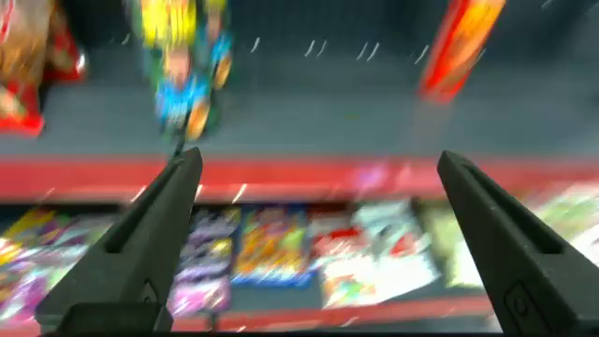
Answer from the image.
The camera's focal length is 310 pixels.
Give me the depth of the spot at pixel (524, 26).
~57.7 cm.
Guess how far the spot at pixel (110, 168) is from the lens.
~31.4 cm.
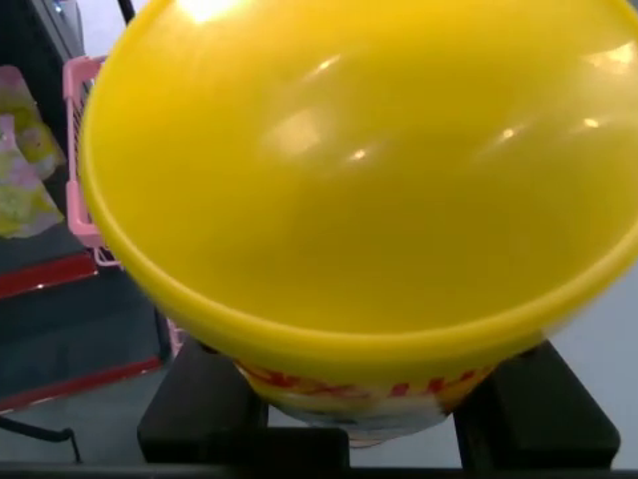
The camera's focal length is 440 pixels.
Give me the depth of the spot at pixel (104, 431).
~102.5 cm.
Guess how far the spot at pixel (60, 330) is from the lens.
~101.6 cm.
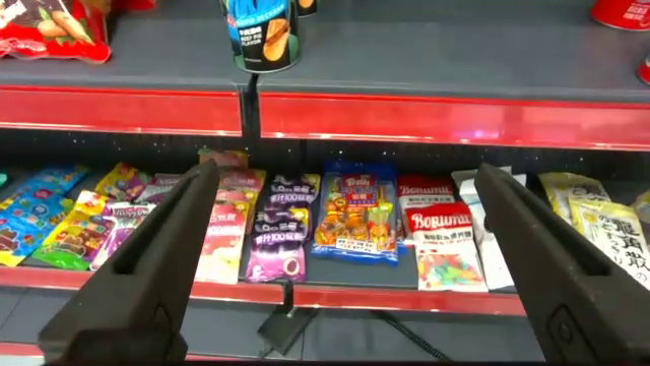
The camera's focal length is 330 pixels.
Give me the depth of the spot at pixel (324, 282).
~60.7 cm.
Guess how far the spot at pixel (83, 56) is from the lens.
~33.0 cm.
